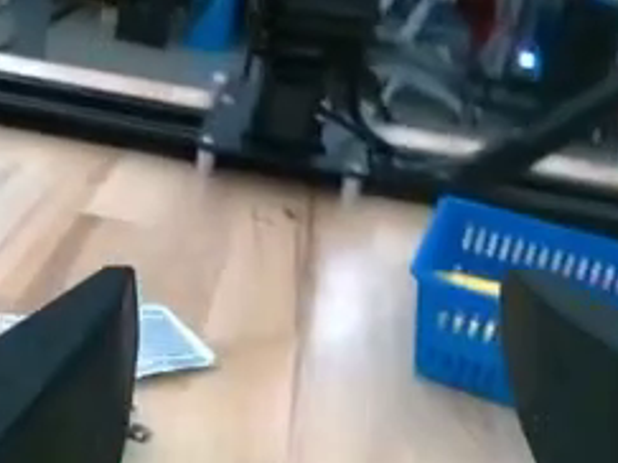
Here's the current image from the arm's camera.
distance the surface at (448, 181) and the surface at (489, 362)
Around 23.8 cm, point to point.
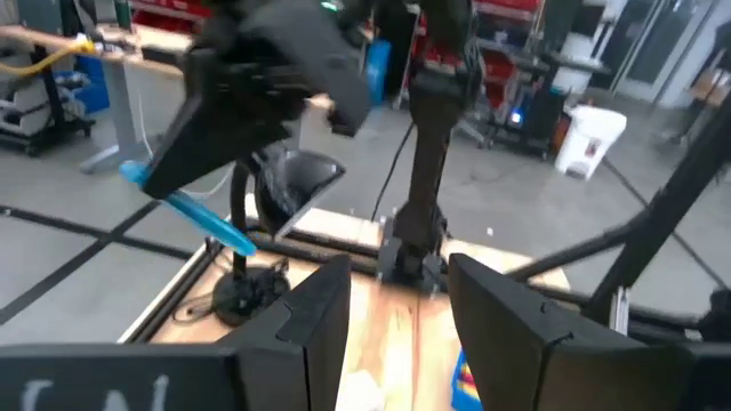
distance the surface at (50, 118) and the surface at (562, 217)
Around 365.5 cm, point to point.
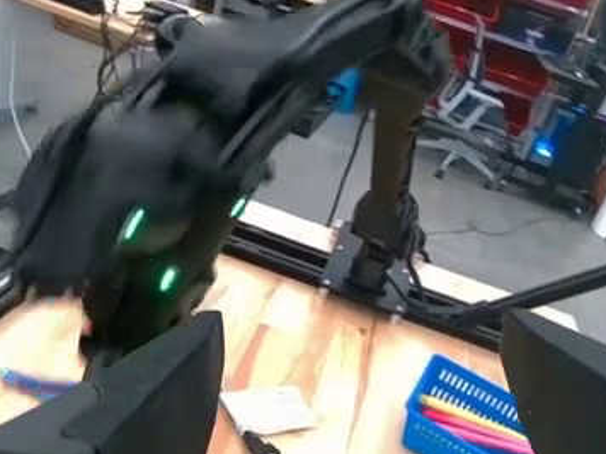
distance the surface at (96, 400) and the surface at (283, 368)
Around 58.0 cm, point to point.
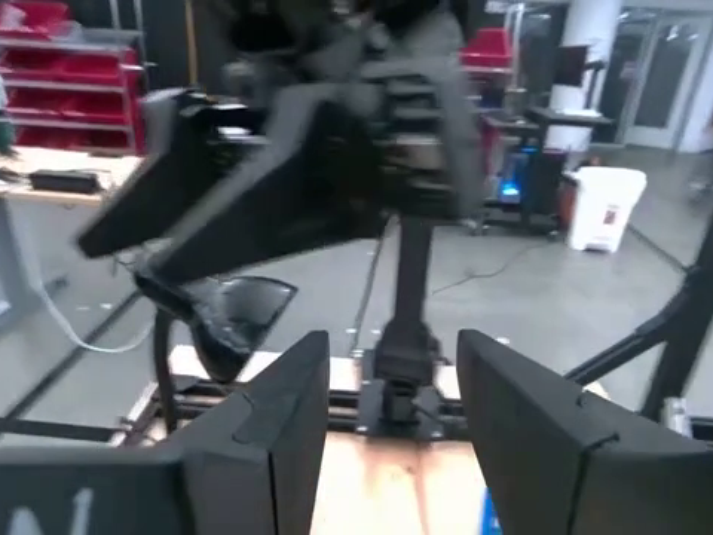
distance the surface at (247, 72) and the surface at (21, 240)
Around 276.8 cm, point to point.
